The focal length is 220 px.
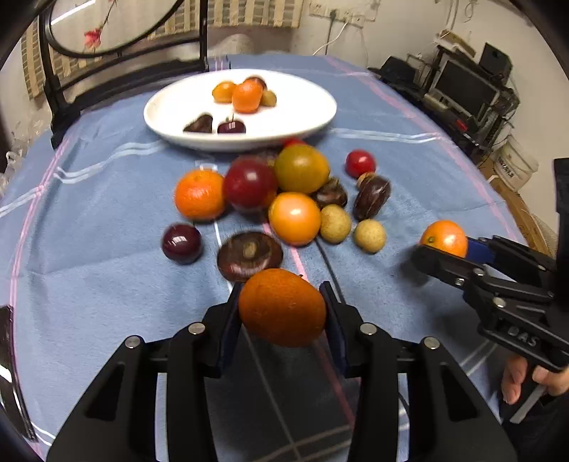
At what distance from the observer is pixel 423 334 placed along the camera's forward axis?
12.9 cm

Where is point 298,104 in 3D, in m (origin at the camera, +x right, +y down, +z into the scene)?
(0.025, -0.195, 0.290)

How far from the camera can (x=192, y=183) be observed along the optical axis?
148mm

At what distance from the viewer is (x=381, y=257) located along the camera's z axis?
0.165m

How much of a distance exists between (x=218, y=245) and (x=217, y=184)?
4.5 centimetres

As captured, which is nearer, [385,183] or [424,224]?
[385,183]

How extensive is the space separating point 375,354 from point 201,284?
11.6 centimetres

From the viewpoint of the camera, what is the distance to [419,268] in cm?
12.2

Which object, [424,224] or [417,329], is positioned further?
[424,224]

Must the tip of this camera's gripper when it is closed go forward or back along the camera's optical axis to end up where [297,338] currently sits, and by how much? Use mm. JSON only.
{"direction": "back", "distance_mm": 40}

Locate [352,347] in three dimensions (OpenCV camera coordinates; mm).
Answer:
(26, 42, 70)

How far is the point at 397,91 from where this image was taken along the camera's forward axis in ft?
2.956

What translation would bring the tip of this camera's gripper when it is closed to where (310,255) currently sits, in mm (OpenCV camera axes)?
(21, -19, 29)

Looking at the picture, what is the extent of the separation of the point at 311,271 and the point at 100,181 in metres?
0.242

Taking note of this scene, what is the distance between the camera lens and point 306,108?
0.924ft

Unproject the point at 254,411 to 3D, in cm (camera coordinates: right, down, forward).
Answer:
(-1.6, 10.4, 9.6)

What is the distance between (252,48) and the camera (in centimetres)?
79.0

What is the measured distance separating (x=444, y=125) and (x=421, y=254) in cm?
105.0

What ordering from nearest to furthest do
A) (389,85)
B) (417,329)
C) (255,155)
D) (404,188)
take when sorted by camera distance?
1. (417,329)
2. (255,155)
3. (404,188)
4. (389,85)

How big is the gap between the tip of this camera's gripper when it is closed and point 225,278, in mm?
36

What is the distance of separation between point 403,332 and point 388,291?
0.034 m

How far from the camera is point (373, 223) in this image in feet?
0.524

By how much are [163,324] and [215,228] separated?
0.082 m

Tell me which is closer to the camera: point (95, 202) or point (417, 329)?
point (417, 329)

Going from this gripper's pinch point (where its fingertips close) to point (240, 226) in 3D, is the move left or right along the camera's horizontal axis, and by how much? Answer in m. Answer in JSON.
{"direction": "left", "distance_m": 0.032}

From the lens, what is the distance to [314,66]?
46.7 centimetres

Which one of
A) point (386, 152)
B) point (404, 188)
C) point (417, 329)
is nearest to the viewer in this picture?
point (417, 329)
